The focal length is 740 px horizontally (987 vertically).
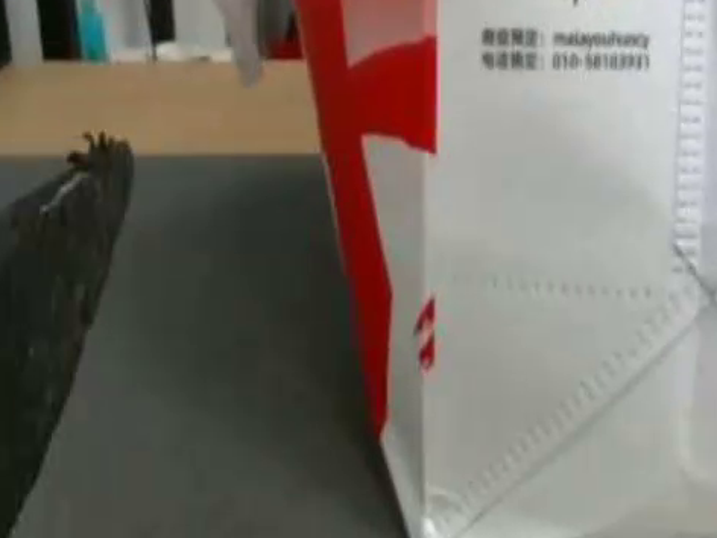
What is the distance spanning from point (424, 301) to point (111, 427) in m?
0.183

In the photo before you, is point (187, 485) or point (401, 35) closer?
point (401, 35)

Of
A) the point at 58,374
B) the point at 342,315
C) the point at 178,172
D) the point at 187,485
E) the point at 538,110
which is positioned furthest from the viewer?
the point at 178,172

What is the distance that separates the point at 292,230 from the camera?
0.524 metres

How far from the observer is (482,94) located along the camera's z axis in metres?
0.250

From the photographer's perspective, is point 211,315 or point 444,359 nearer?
point 444,359

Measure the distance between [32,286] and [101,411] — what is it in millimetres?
309

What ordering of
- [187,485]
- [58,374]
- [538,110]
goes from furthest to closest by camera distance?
[187,485] > [538,110] > [58,374]

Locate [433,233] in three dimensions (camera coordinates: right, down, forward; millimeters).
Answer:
(28, -10, 267)

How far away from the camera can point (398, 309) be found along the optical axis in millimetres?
289

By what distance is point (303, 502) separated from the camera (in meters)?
0.337

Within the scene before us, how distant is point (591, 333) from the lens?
26.8 centimetres

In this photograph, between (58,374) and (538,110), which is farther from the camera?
(538,110)

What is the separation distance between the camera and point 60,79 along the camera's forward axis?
0.817 metres

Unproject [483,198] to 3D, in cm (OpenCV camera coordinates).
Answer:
(4.5, -1.9, 26.0)

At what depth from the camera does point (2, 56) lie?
0.850 metres

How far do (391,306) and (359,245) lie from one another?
2.5cm

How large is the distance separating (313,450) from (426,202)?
13.4cm

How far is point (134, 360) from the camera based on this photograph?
1.361 feet

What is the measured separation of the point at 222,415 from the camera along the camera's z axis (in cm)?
38.1

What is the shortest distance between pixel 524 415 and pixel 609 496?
0.137 ft

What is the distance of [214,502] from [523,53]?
20.0 centimetres

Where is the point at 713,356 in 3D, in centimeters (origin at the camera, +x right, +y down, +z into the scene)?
(12.9, 2.3, 26.6)
